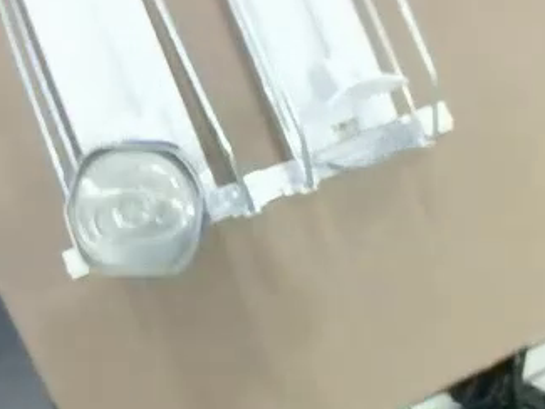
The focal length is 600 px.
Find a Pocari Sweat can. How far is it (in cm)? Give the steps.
Position in the image: (136, 208)
Endpoints: (66, 209), (205, 209)
Apparent span = 205 - 66 = 139 px
Actual span ≈ 5.0 cm
Depth = focal length × actual span / apparent span = 600 × 5.0 / 139 = 21.6 cm
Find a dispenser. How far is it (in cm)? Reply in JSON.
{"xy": [294, 22], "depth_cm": 33.3}
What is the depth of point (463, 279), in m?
0.366
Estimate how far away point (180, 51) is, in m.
0.337
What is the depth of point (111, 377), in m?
0.368
